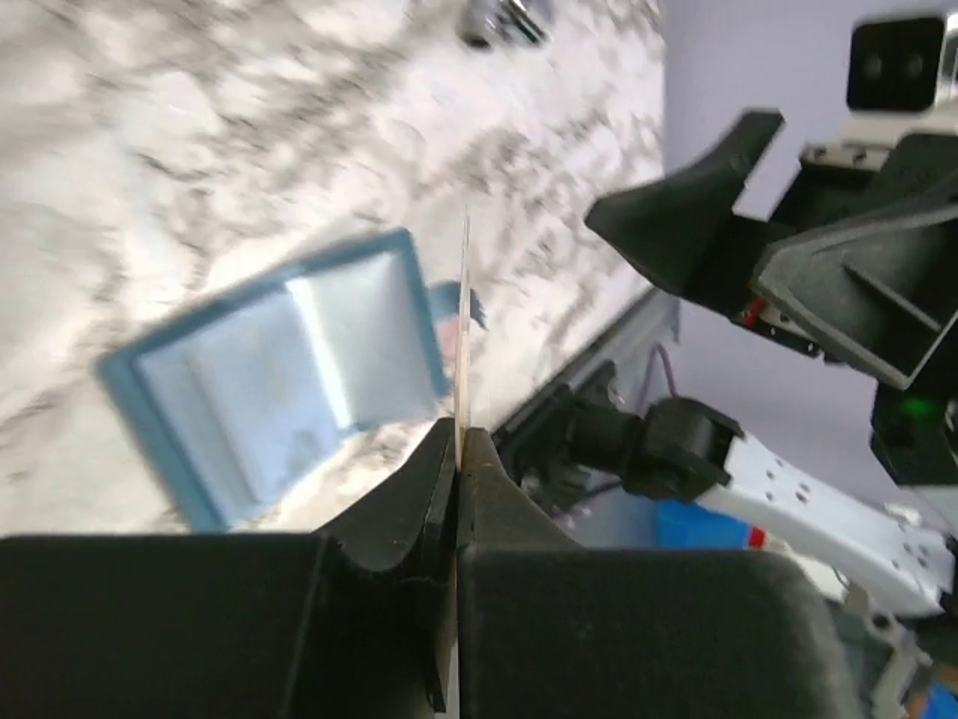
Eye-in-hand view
Is the blue card holder's width under 3 inches? Return a boolean.
=> False
Next: overall length of the blue card holder. Tell me briefly.
=> My estimate is 5.9 inches.
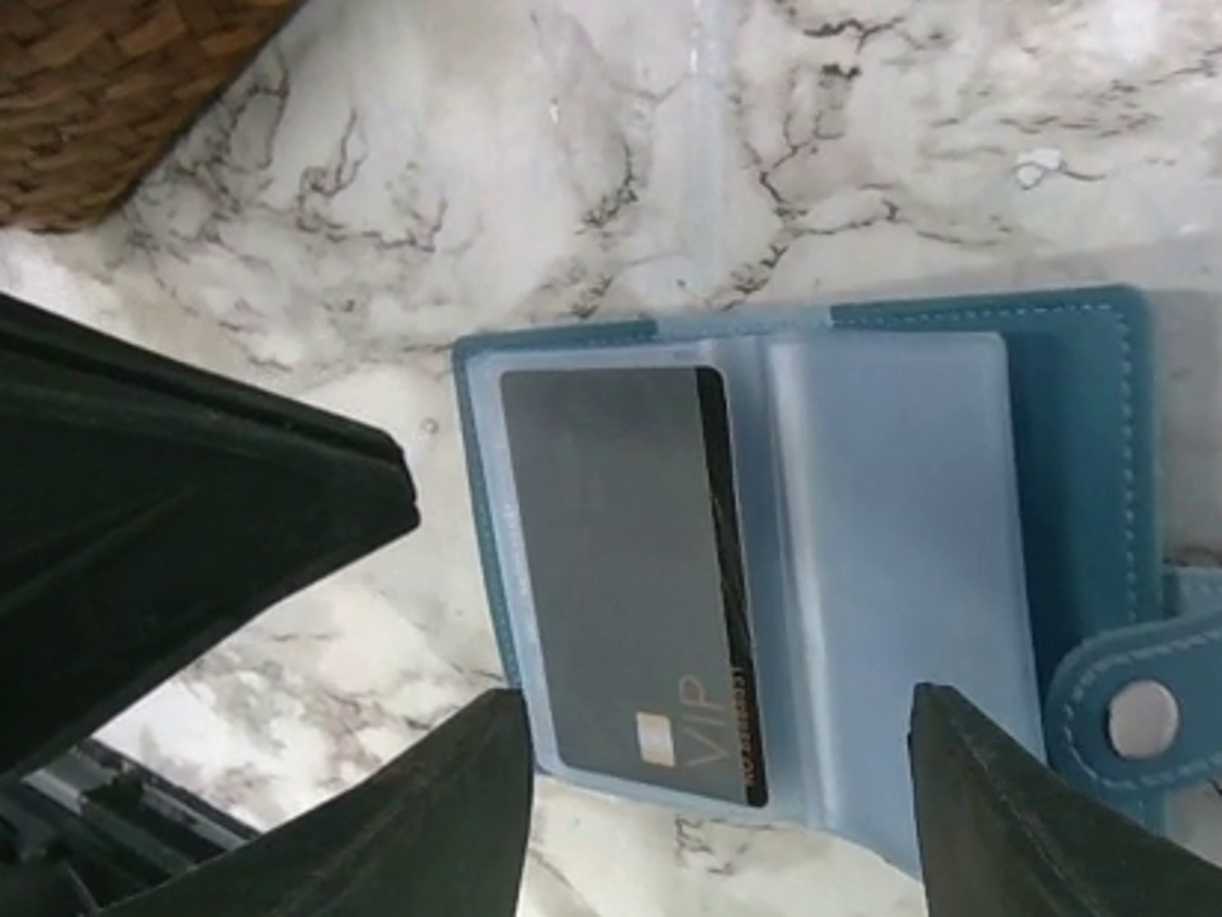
Next: overall length of the grey credit card. Tell me briefly.
=> My estimate is 3.3 inches.
